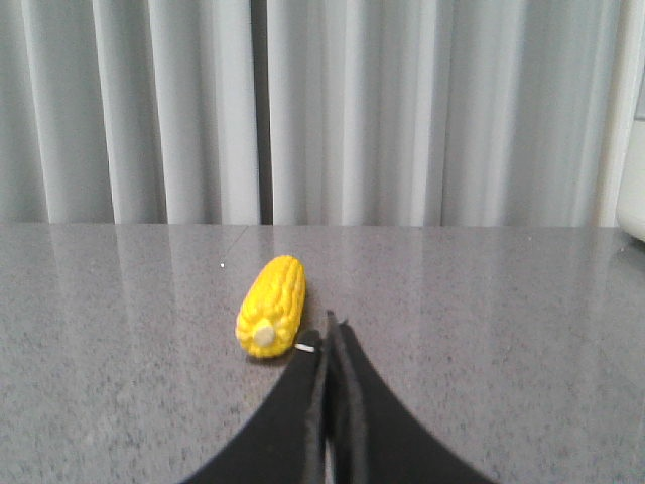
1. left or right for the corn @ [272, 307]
left
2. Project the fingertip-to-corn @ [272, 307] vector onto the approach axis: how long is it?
approximately 22.5 centimeters
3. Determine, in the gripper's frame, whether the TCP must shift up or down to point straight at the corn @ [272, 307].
down
